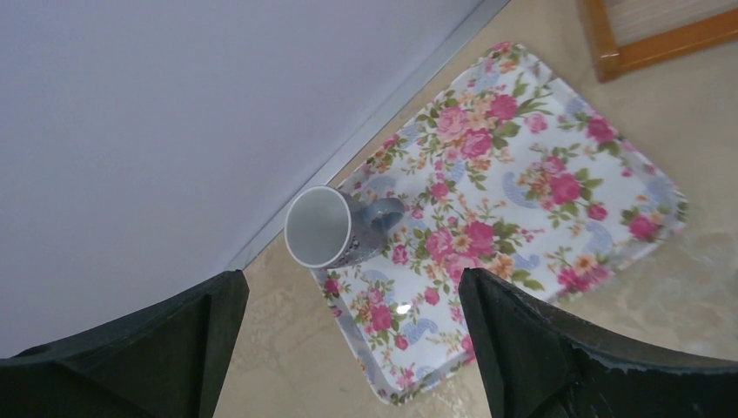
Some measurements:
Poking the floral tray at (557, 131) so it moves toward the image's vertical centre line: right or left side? right
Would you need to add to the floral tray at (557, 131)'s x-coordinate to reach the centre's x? no
